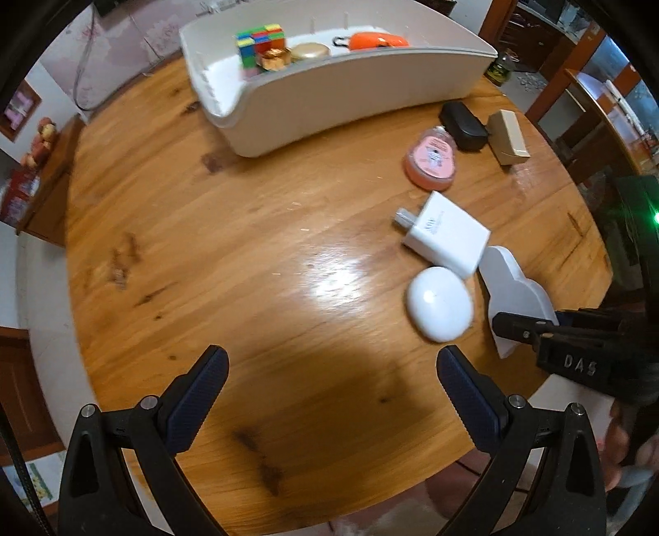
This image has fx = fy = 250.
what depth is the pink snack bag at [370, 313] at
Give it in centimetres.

not in frame

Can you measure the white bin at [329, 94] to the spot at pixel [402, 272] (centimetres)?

14.9

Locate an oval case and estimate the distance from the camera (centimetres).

[439, 309], 15.7 centimetres

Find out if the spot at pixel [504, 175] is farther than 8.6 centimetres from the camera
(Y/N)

Y

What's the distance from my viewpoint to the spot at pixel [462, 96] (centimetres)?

22.0

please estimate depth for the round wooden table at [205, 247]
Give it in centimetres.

18.5

